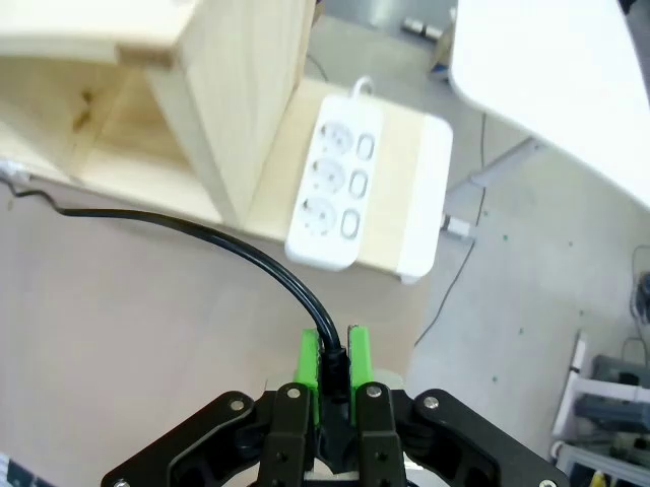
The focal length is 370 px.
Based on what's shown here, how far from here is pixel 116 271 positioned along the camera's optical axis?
0.395 meters

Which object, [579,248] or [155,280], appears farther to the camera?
[579,248]

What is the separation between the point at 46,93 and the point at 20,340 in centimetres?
33.0

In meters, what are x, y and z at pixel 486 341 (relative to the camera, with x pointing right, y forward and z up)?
(0.659, 1.374, -0.369)

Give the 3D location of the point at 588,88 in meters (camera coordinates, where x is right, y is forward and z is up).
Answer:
(0.559, 0.582, 0.345)

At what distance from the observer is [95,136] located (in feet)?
1.120

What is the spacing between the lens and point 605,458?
104.6 cm

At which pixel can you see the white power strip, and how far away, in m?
(367,186), 0.359 m

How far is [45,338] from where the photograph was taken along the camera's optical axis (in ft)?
1.202

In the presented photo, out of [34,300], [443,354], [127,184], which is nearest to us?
[127,184]

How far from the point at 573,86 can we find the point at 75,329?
3.089ft

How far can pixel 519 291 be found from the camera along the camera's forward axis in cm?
143.2

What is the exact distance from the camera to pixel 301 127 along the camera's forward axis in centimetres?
40.3

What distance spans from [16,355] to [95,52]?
0.472 m

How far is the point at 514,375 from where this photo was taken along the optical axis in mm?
1373

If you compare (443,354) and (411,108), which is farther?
(411,108)

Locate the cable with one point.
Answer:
(244, 252)

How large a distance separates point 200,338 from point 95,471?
0.247m

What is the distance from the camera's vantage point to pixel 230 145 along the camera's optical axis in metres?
0.208
